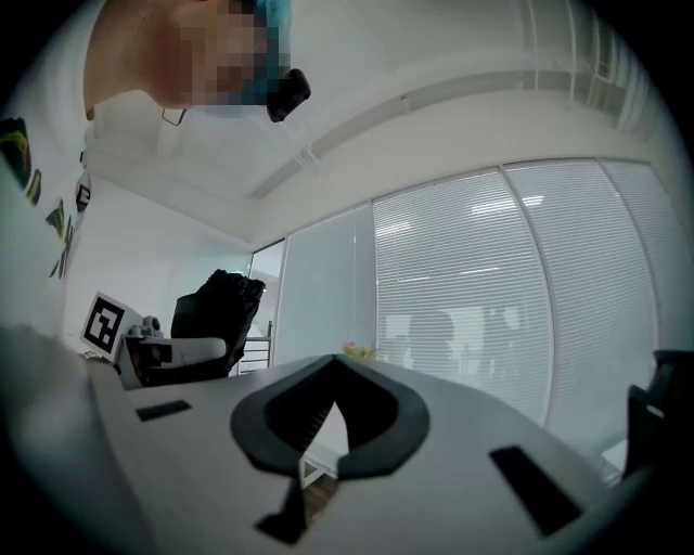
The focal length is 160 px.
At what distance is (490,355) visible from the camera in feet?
2.16

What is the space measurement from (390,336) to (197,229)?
2606 mm

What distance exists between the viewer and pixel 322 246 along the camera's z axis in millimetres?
1494

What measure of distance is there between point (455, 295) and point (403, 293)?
318 mm

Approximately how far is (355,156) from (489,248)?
1.59 m

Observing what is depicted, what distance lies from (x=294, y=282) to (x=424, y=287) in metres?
1.17

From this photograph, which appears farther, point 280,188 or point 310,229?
point 280,188

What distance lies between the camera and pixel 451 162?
1.00 metres

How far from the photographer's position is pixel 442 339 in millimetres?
826

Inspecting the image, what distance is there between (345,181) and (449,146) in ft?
3.36

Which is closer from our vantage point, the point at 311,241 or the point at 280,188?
the point at 311,241

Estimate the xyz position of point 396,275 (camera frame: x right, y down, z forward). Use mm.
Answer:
(325, 3, 1078)

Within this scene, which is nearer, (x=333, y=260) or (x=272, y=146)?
(x=333, y=260)

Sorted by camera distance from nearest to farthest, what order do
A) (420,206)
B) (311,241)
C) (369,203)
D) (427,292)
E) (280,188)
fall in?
(427,292)
(420,206)
(369,203)
(311,241)
(280,188)

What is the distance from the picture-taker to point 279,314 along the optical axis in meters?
1.55

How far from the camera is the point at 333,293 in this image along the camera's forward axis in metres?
1.30

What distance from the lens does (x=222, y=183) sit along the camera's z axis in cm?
198.5

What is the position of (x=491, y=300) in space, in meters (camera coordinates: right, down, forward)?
(0.793, 0.140, 0.729)

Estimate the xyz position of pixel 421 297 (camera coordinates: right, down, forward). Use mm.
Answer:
(452, 137, 957)

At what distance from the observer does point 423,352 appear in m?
0.86

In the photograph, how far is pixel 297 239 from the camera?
1713 mm

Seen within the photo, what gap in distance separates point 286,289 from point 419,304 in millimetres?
1233

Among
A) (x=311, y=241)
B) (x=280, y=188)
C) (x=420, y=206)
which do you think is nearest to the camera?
(x=420, y=206)
